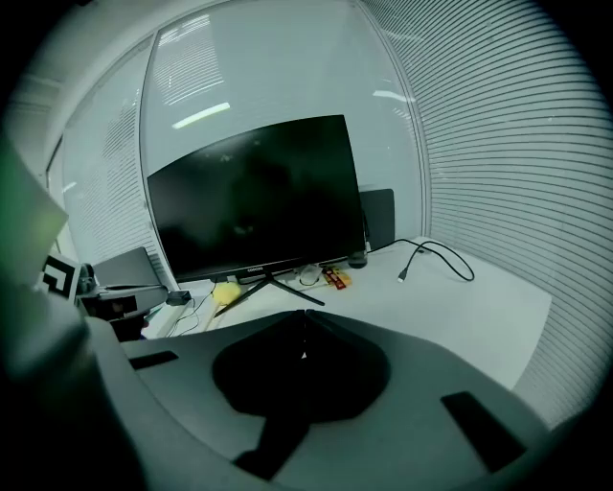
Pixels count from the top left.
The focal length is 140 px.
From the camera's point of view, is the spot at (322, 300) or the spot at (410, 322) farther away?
spot at (322, 300)
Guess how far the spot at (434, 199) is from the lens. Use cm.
55.0
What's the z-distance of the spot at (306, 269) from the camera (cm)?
47.0
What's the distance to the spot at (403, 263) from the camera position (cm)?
45.2
